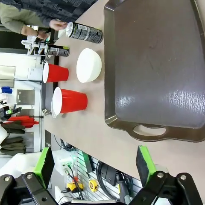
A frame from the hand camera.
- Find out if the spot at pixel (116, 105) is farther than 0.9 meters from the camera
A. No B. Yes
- A. No
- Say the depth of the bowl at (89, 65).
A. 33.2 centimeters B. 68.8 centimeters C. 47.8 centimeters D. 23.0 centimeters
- C. 47.8 centimeters
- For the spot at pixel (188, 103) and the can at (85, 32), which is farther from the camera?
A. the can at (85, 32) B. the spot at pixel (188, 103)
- A. the can at (85, 32)
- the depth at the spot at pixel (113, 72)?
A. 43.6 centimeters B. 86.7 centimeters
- A. 43.6 centimeters
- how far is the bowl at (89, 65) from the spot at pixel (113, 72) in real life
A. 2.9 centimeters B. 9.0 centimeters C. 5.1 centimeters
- B. 9.0 centimeters
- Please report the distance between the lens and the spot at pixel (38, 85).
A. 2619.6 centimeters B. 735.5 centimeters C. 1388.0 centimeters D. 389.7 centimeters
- D. 389.7 centimeters
